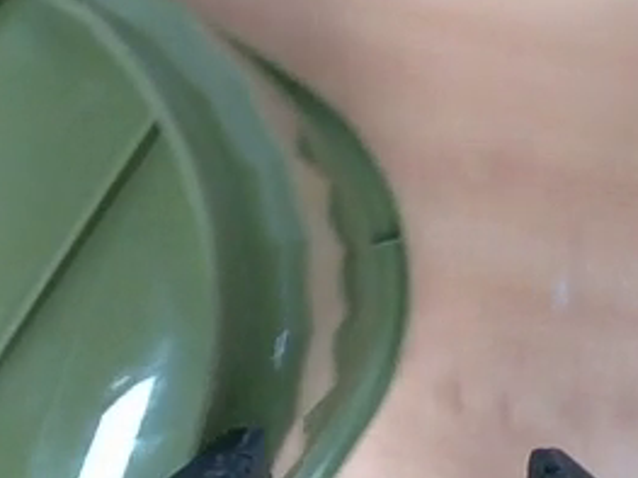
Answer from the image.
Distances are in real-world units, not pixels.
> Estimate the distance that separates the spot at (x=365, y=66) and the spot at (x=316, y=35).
1.8 cm
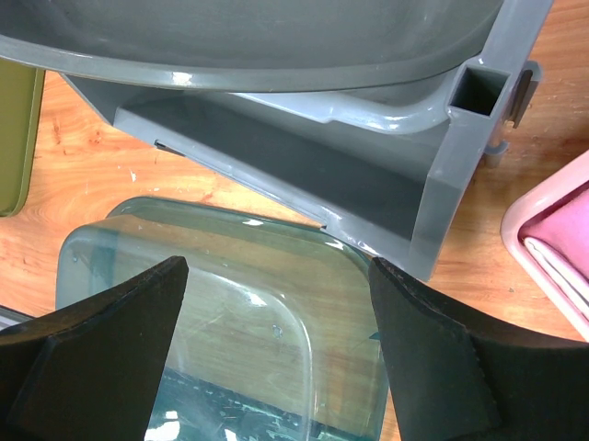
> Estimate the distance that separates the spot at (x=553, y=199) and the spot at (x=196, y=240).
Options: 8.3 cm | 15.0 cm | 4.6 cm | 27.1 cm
27.1 cm
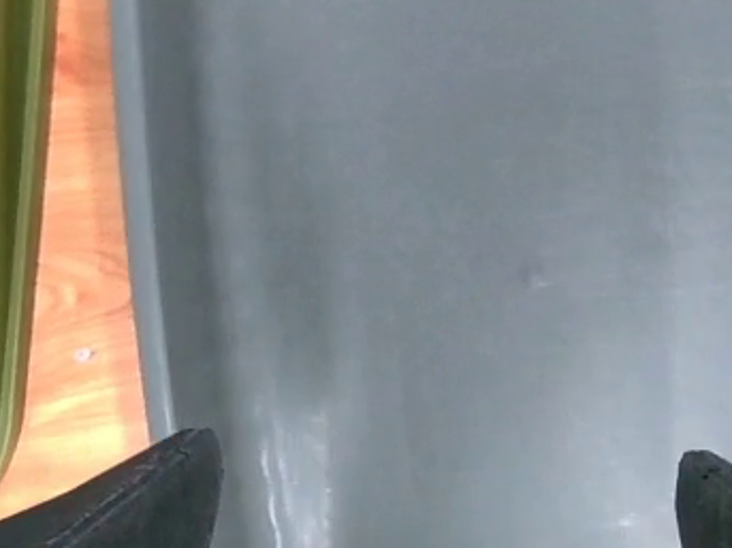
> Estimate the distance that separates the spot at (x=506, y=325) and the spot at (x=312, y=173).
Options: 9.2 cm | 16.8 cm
9.2 cm
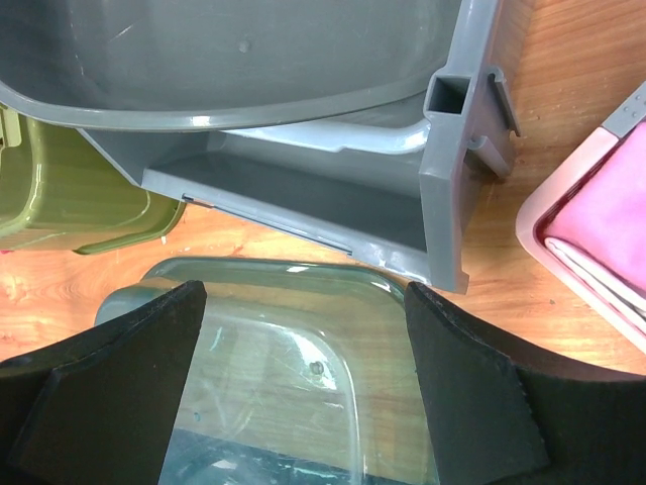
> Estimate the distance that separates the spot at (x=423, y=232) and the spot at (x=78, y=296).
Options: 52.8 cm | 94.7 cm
52.8 cm
